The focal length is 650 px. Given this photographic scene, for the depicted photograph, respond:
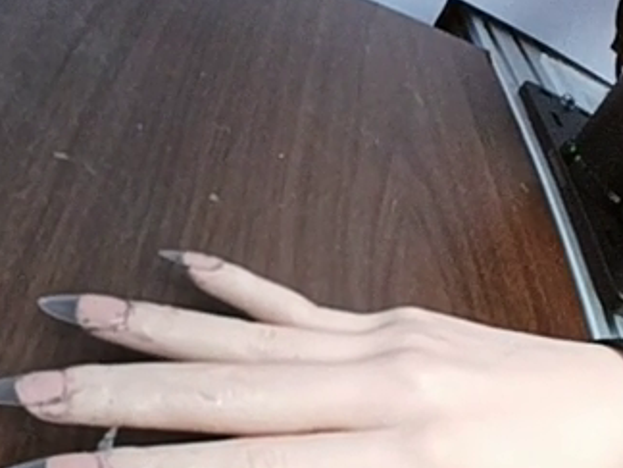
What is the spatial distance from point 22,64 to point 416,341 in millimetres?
186

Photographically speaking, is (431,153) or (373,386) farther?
(431,153)

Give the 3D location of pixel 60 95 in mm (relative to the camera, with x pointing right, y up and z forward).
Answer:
(-95, 55, 233)

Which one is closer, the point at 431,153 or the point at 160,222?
the point at 160,222

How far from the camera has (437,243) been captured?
0.850 ft

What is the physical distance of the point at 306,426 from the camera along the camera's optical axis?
147 millimetres

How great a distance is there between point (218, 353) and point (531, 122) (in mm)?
302

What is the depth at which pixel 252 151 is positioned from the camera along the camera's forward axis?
0.832ft

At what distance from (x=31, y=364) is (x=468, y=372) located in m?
0.11

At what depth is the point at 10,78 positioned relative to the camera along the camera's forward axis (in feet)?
0.75

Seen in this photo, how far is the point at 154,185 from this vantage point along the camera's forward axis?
0.713 ft

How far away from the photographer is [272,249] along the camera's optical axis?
0.716ft

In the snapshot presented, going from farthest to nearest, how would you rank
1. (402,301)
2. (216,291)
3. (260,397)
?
(402,301)
(216,291)
(260,397)

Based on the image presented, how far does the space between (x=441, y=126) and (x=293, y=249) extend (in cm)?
15.0

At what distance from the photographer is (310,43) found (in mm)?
346

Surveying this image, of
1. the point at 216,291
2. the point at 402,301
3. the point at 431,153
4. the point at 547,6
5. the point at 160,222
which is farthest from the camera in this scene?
the point at 547,6

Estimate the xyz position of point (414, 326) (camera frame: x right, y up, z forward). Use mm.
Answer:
(29, -26, 181)

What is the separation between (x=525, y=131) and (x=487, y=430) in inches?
10.47

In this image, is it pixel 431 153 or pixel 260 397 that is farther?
pixel 431 153

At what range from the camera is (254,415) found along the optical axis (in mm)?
144

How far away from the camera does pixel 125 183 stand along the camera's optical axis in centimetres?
21.2

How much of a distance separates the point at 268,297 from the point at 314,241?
2.01 inches

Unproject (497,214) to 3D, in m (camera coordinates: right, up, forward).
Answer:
(0.087, 0.010, 0.297)
